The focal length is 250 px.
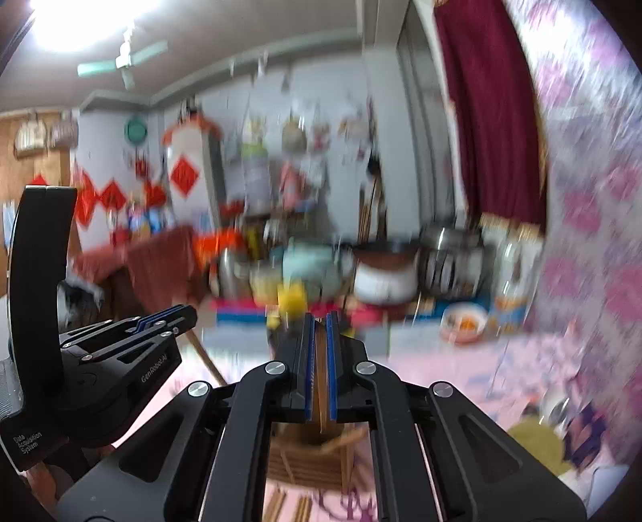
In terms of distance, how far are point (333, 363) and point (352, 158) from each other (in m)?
2.293

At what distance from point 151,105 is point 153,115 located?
304 mm

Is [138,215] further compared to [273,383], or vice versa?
[138,215]

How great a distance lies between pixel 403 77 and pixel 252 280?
6.814 feet

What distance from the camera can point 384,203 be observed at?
210.6cm

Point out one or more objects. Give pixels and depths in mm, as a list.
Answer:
- holder (309, 462): 210 mm

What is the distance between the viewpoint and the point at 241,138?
7.337 feet

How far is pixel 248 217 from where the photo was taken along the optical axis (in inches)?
87.43

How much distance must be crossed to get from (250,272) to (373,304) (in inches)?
18.95

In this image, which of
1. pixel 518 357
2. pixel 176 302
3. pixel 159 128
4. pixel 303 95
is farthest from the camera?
pixel 159 128

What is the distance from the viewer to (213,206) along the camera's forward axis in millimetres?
2213

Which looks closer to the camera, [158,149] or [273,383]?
[273,383]

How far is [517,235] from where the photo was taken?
456 mm

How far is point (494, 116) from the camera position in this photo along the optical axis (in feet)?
1.793

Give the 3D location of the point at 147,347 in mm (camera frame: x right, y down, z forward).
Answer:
(-85, 44, 93)

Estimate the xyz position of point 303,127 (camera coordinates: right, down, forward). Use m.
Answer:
(-0.170, -1.239, 2.124)

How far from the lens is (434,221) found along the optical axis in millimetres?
837

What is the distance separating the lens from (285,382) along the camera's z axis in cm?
7.8
